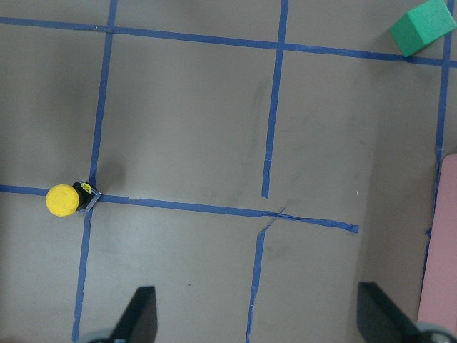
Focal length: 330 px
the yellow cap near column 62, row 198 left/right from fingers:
Left 0.21 m.
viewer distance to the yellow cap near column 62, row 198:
0.40 m.
